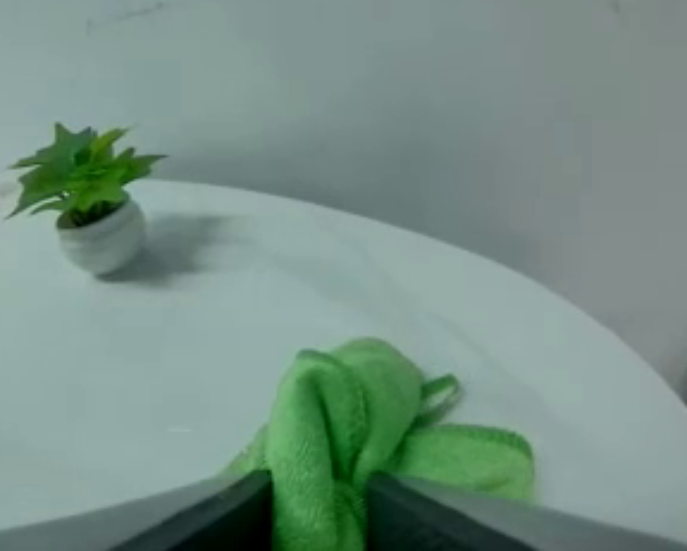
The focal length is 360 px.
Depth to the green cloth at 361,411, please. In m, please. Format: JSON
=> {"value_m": 0.112}
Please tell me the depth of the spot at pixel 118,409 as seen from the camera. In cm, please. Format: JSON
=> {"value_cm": 15.2}
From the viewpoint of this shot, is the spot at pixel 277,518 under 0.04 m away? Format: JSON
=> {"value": false}
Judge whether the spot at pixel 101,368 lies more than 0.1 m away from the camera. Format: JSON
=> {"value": true}
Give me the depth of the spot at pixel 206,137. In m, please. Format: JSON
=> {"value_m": 0.343}
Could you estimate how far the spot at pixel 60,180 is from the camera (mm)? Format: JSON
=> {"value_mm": 189}
